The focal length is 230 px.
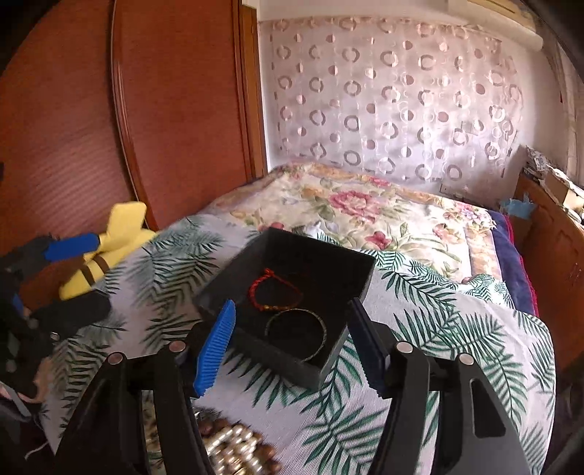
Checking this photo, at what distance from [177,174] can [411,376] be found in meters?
1.048

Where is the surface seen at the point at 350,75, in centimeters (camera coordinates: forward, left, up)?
(142.8, -49.3, 142.7)

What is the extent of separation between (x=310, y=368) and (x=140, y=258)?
337 millimetres

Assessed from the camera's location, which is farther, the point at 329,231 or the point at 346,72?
the point at 346,72

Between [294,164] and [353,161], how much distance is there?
80.7 cm

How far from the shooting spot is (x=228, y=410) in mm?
149

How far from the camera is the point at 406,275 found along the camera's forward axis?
0.262 meters

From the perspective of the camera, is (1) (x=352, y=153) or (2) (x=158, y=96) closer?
(2) (x=158, y=96)

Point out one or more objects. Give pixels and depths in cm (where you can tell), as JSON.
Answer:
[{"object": "black box", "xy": [292, 310], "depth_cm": 22.3}, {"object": "red bracelet", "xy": [272, 288]}]

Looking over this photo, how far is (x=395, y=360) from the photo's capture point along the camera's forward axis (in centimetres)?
7.0

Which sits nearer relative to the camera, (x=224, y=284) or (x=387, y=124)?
(x=224, y=284)

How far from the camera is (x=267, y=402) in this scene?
0.156 meters

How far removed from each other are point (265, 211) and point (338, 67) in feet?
5.031

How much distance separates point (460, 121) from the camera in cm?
119.0

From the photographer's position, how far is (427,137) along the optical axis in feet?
4.713

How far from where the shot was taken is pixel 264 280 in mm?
267

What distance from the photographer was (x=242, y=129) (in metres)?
1.147

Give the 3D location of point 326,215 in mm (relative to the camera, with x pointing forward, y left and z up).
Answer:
(937, -149, 132)
